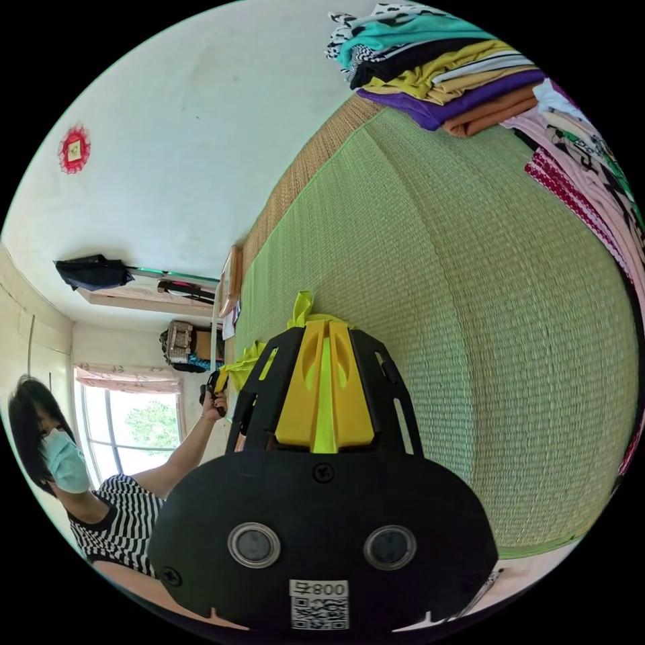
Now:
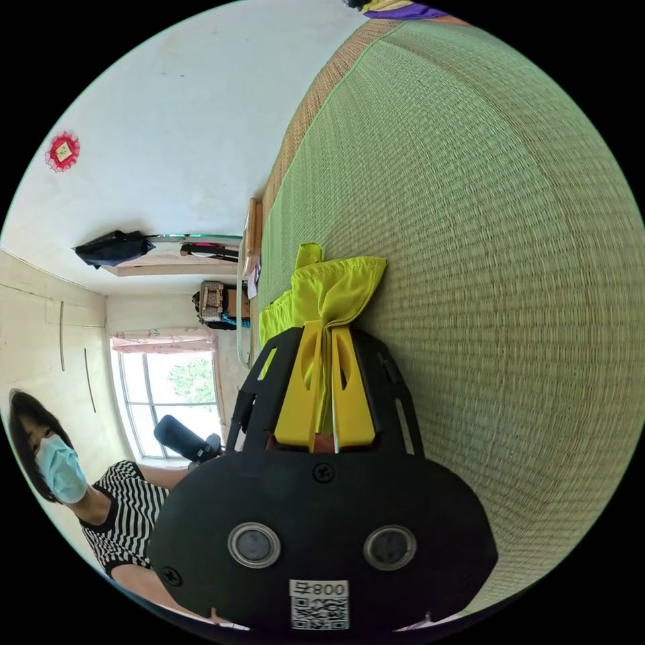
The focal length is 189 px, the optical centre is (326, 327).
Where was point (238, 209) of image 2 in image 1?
[219, 254]
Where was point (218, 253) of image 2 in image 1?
[194, 294]
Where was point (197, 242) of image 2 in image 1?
[175, 280]
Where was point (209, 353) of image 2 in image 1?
[173, 395]
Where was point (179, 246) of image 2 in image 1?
[157, 282]
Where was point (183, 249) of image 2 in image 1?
[160, 286]
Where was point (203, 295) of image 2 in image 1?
[172, 335]
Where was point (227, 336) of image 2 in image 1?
[193, 379]
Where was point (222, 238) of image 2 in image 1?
[199, 280]
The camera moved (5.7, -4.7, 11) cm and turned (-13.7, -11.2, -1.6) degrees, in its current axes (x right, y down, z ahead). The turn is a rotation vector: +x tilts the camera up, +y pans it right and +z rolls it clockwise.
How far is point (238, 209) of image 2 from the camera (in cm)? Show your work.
Match in image 1: (219, 254)
Lens distortion: too large to triangulate
Depth by eye ≈ 104.4 cm
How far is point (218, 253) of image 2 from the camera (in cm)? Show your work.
Match in image 1: (194, 294)
Lens distortion: too large to triangulate
Depth by eye ≈ 142.0 cm
